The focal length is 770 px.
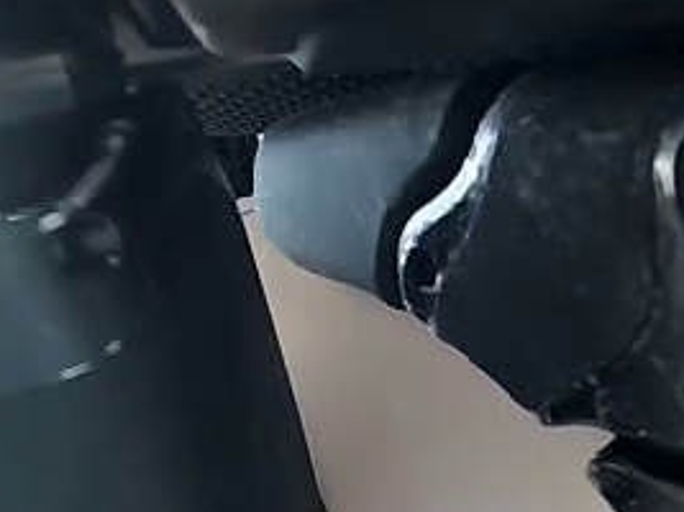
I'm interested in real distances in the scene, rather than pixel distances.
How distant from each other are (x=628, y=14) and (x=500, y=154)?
0.040 ft

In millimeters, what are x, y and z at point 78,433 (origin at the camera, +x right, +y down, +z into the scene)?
(-22, 15, 61)

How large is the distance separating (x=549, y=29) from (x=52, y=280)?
3.9 cm

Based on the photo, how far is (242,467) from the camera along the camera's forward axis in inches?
2.71

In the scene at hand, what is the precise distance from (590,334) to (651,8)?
0.072 ft

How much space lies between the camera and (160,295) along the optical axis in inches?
2.39

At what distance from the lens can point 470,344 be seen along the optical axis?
2.44 inches

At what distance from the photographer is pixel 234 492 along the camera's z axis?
0.068m

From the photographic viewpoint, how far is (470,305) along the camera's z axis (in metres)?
0.061

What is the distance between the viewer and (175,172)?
6.3 cm

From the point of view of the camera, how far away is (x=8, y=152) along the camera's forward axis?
0.057 meters

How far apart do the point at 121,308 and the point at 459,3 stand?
0.105 feet

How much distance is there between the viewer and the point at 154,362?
0.061 metres

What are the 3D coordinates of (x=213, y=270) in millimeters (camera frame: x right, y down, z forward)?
(-11, 1, 66)

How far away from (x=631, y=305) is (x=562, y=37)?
19 millimetres

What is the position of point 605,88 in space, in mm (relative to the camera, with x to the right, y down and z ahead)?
(18, -11, 54)

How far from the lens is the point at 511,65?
0.063 metres
